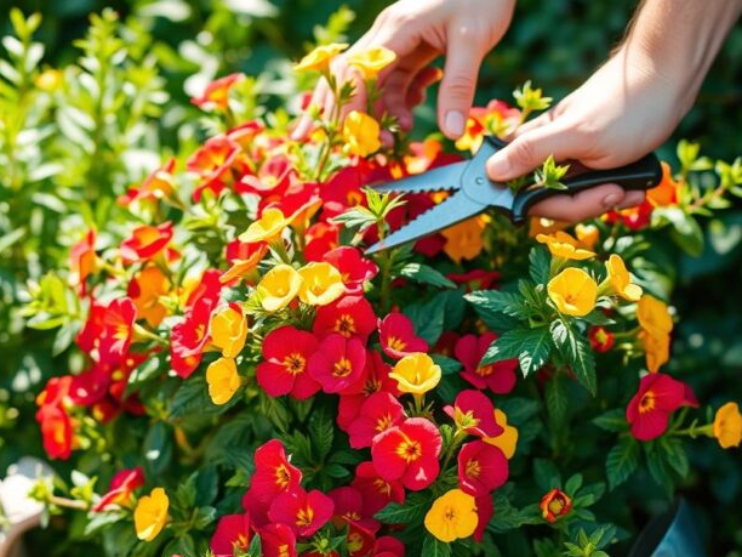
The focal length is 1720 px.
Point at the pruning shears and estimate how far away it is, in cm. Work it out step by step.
Position in the image: (495, 193)
Endpoints: (374, 188), (661, 165)
Span in pixels = √((661 − 374)² + (188 − 165)²) = 288 px
Physical span ≈ 18.3 cm
Depth = focal length × physical span ÷ span in pixels = 1720 × 18.3 ÷ 288 = 109.3 cm
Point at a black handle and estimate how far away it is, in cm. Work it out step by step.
Position in the image: (593, 180)
Endpoints: (512, 204), (661, 165)
Span in pixels = √((661 − 512)² + (204 − 165)²) = 154 px
Physical span ≈ 9.7 cm
Depth = focal length × physical span ÷ span in pixels = 1720 × 9.7 ÷ 154 = 108.3 cm
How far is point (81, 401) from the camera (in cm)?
116.8
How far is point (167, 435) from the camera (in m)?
1.161
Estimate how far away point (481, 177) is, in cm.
109.7
